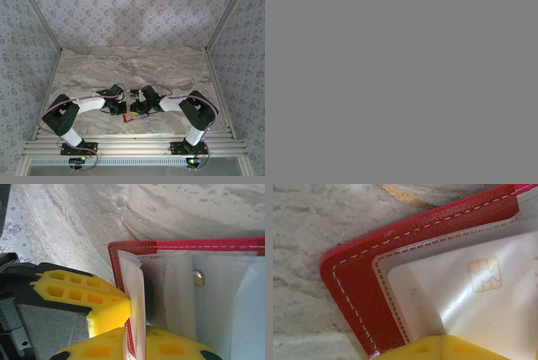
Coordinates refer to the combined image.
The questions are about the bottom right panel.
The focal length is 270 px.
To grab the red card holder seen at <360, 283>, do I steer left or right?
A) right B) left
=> B
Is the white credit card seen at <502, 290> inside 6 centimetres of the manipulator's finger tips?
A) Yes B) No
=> A
